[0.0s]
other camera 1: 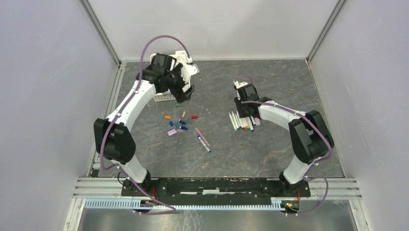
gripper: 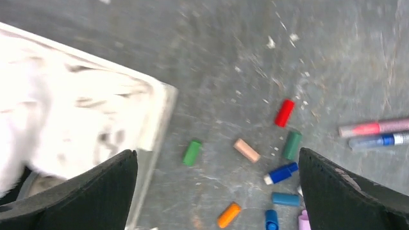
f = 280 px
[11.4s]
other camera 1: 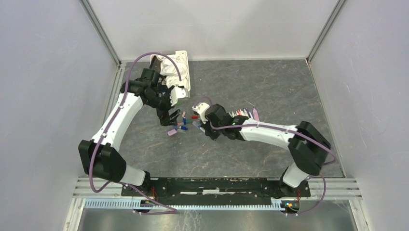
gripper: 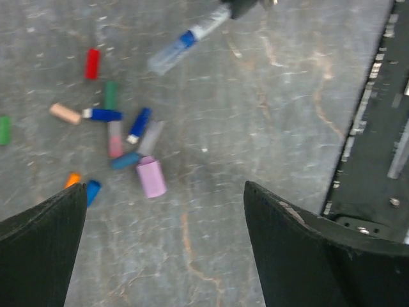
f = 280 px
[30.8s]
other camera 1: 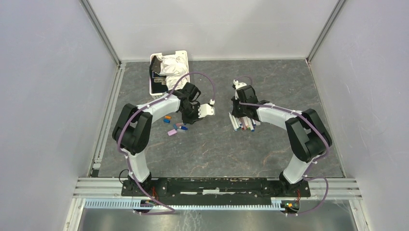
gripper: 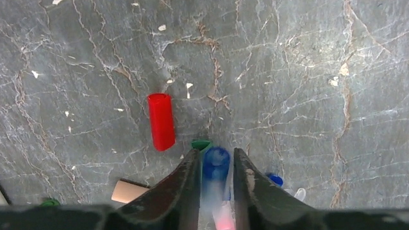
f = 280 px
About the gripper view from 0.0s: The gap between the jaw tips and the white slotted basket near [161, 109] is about 11 cm.
